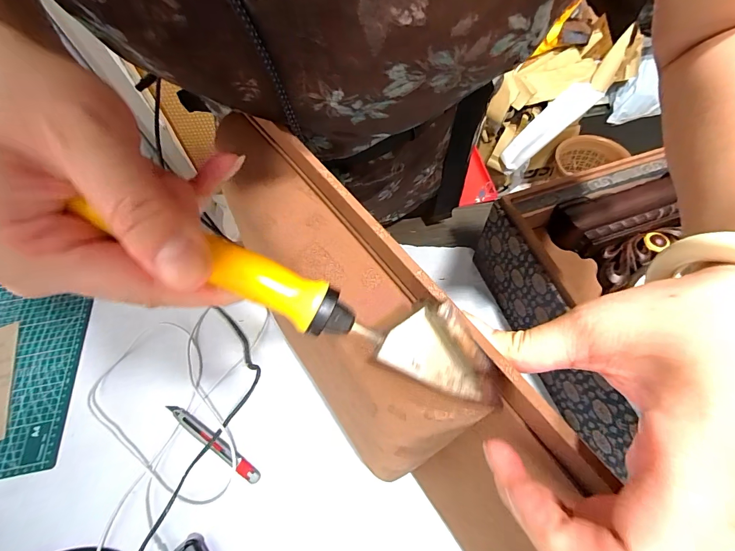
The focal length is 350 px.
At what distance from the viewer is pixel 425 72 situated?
0.186m

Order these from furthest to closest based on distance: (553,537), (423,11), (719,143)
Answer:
1. (719,143)
2. (423,11)
3. (553,537)

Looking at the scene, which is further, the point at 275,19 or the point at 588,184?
the point at 588,184

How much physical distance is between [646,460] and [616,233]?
41.4cm

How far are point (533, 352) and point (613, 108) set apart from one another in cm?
156.8

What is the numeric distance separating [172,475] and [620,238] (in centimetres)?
62.6

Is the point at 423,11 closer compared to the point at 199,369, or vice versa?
the point at 423,11

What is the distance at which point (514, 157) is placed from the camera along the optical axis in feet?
4.089

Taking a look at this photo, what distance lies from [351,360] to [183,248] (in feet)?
0.338

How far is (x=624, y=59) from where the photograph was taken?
1.101 m

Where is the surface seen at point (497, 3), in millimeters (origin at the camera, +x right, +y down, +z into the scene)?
(63, -131, 167)

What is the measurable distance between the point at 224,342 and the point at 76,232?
1.388ft

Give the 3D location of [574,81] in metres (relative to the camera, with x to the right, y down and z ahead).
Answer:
(0.665, -0.625, 1.118)

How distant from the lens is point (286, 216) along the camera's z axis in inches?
8.78

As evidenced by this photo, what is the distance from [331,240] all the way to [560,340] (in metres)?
0.129

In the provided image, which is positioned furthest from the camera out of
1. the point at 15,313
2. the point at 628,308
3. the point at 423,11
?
the point at 15,313

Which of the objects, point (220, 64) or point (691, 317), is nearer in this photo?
point (691, 317)

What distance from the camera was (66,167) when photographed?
10.6 cm

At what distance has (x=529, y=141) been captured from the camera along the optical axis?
1.191 m

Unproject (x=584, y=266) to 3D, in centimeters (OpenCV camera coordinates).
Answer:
(27.5, -1.1, 44.0)

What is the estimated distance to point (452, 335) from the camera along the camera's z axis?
12.9cm

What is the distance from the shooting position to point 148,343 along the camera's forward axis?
503 millimetres

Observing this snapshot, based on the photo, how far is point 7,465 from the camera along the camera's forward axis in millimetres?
439
